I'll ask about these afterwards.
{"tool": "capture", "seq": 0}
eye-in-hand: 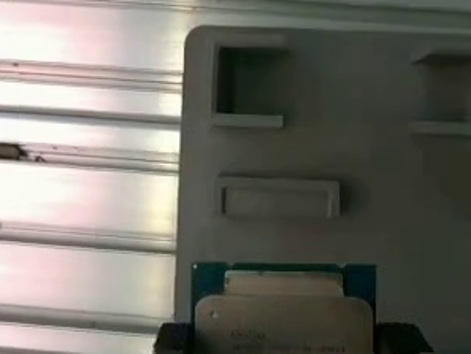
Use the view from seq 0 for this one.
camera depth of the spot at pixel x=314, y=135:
29.6 centimetres
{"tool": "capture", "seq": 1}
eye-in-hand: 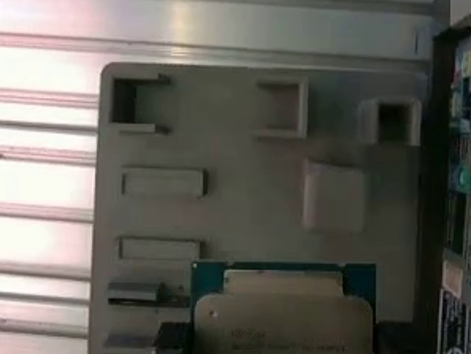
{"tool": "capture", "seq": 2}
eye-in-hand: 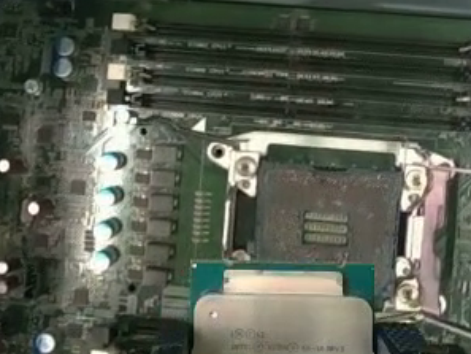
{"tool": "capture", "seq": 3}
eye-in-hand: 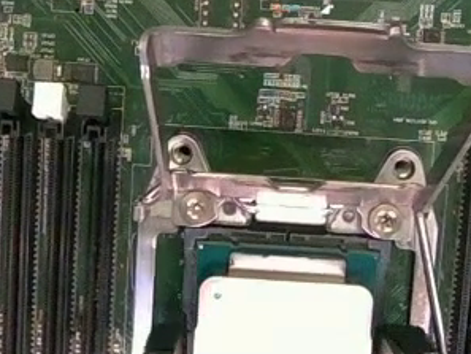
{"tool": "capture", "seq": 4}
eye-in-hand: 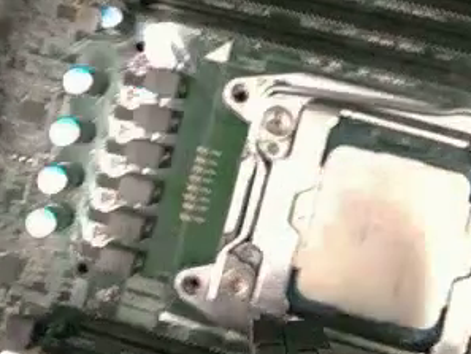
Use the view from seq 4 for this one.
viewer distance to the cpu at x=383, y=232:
17.2 centimetres
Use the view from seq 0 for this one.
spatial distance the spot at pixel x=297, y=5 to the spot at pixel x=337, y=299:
18.4 centimetres
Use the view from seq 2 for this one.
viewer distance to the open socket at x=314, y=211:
26.3 centimetres
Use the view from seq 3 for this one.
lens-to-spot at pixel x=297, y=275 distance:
15.8 centimetres
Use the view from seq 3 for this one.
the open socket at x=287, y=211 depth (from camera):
15.8 centimetres
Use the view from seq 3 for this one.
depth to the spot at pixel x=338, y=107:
15.9 centimetres
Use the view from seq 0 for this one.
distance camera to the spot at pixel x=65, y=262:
31.5 centimetres
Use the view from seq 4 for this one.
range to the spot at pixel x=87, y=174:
18.7 centimetres
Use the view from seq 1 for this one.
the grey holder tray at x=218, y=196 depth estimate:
42.5 centimetres
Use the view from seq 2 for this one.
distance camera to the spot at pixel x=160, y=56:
26.3 centimetres
